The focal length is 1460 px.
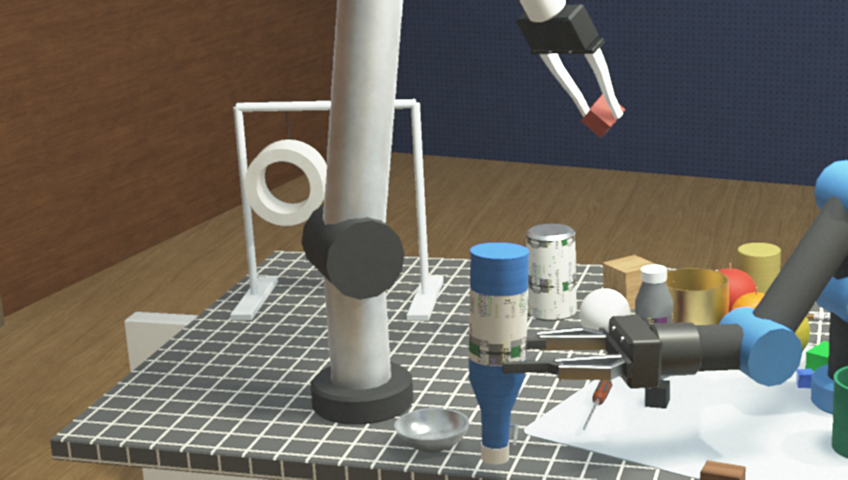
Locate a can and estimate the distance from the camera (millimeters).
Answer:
[551,272], 1970 millimeters

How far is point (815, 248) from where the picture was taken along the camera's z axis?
1.57m

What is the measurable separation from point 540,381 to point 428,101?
399.2cm

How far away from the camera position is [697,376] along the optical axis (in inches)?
70.36

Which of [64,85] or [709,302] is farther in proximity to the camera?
[64,85]

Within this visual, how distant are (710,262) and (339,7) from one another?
9.673 feet

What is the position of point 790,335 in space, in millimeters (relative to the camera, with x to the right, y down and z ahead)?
(385, 100, 1530)

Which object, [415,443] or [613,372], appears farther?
[415,443]

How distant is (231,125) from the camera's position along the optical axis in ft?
16.91

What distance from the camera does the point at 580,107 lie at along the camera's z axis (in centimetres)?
178.4

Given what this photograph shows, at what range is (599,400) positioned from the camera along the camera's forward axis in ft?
5.62

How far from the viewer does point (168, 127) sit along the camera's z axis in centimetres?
483.7

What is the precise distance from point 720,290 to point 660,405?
192 mm

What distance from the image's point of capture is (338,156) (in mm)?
1646

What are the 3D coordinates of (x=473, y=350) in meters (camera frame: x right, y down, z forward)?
(0.051, 0.114, 1.507)

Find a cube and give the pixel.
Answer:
(658,395)

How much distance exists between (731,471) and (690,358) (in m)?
0.12

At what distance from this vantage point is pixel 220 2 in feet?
16.48

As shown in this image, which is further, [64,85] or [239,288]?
[64,85]
